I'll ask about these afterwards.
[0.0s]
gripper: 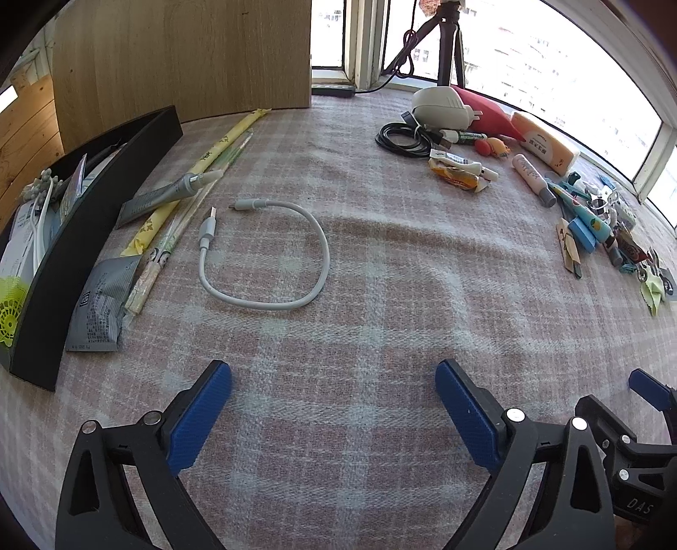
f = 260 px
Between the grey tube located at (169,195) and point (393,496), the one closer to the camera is point (393,496).
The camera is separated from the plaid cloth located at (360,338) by 125 mm.
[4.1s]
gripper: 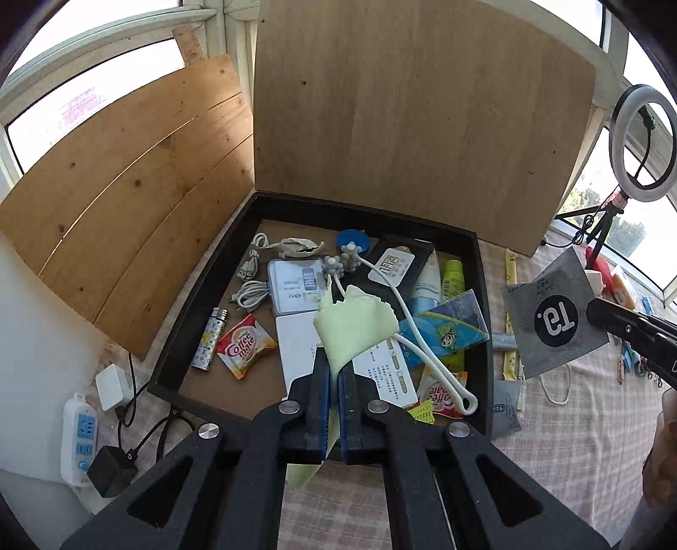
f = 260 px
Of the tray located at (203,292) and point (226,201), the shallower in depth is the tray located at (203,292).
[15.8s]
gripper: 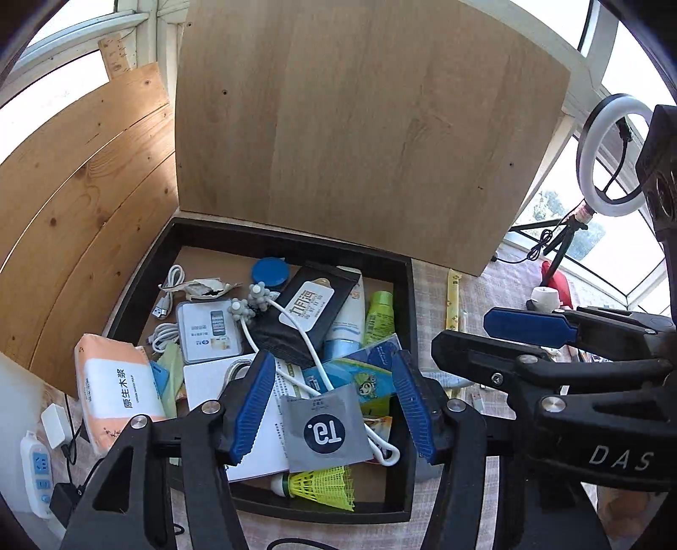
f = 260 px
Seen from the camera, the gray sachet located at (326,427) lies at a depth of 208 mm.
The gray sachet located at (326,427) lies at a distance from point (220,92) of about 421 mm.
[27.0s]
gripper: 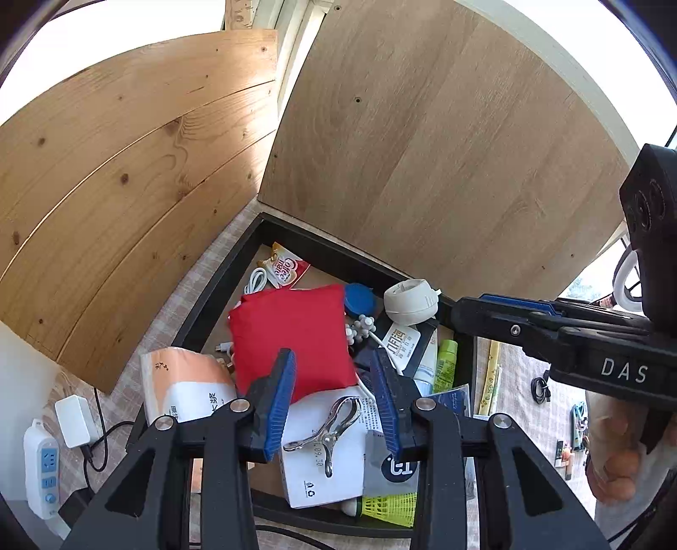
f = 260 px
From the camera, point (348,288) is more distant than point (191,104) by 155 mm.
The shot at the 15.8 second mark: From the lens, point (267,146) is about 312 mm away.
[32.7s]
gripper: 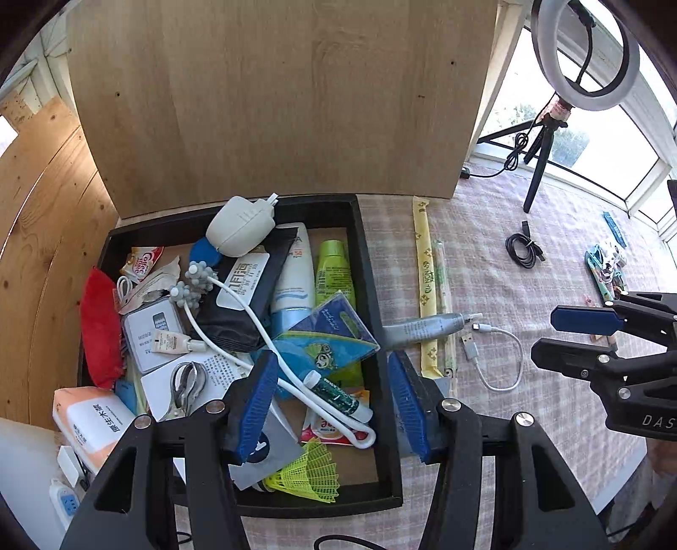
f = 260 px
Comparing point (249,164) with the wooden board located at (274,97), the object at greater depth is point (249,164).
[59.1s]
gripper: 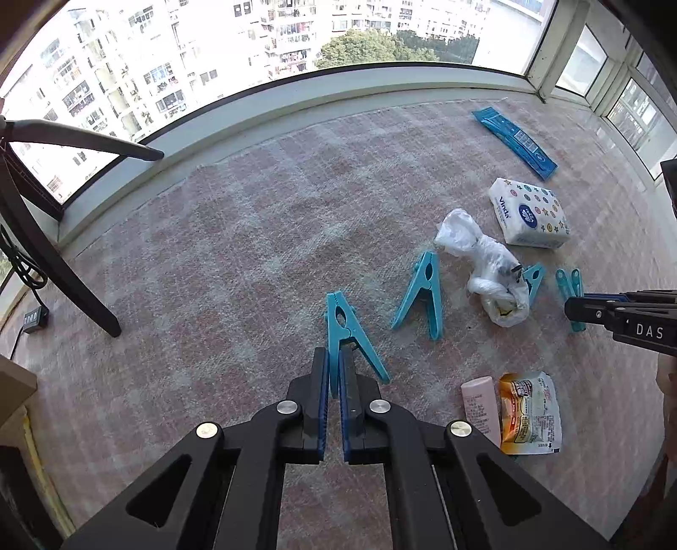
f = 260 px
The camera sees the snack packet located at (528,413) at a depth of 114 mm.
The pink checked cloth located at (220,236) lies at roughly 171 mm from the camera.
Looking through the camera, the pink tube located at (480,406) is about 119 mm away.
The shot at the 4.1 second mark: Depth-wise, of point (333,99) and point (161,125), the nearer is point (161,125).
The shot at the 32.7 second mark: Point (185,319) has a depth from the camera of 249 mm.
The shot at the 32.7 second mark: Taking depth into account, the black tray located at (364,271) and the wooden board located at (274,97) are 221 mm apart.
